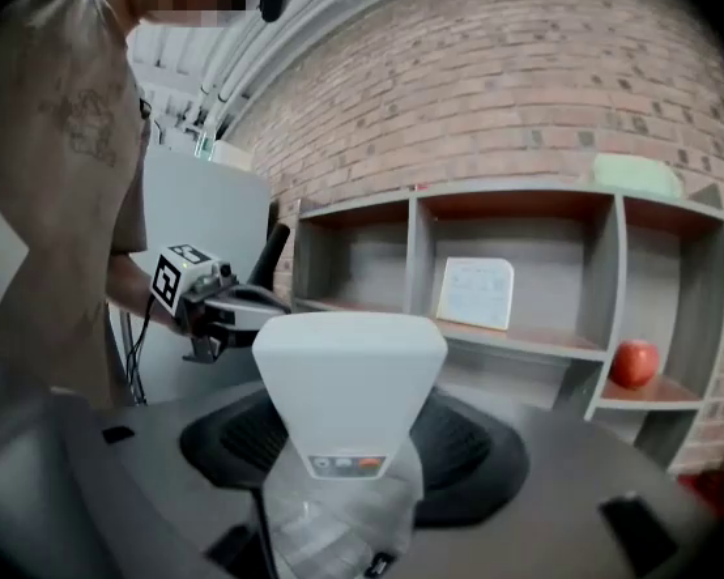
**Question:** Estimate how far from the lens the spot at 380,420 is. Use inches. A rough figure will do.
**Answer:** 3

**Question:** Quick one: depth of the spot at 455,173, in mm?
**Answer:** 390

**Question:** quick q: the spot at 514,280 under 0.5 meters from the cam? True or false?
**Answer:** true

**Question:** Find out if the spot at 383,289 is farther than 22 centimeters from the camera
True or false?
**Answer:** true

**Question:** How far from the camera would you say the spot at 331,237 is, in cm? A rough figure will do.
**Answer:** 58

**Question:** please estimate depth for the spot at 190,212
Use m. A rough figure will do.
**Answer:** 0.49

